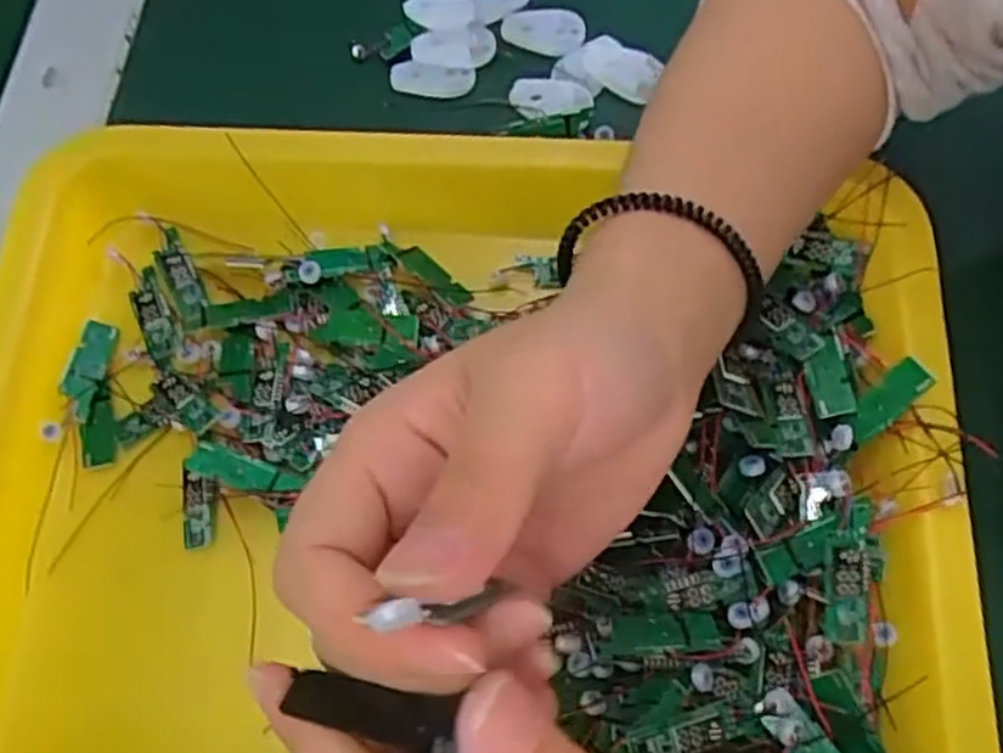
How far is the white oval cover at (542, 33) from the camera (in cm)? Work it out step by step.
Edges: (499, 33), (586, 33)
Actual size: about 3.8 cm
Size in the image = 586 - 499 = 87 px
Focal length: about 840 px
Distance from the camera = focal length * actual size / size in the image = 840 * 3.8 / 87 = 36.7 cm
